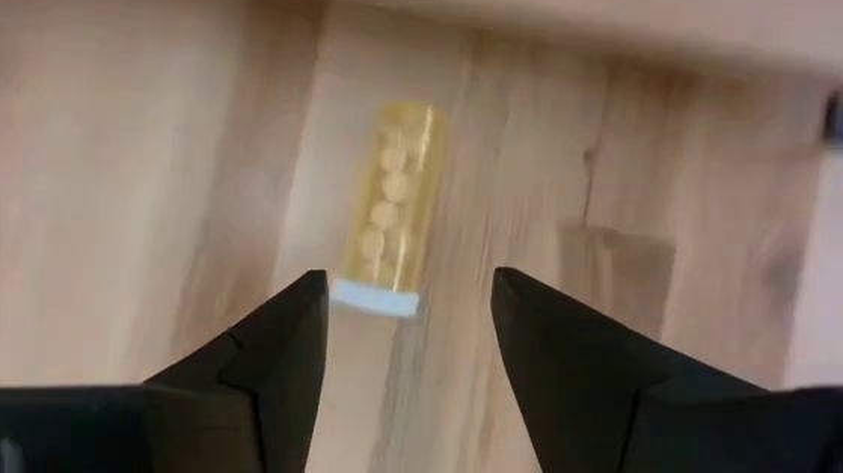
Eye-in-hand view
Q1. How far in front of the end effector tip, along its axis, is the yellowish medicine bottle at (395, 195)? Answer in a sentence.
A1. I'd say 5.8 centimeters.

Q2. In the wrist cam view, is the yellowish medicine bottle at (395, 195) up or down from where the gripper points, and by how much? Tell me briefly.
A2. Approximately 0.3 centimeters up.

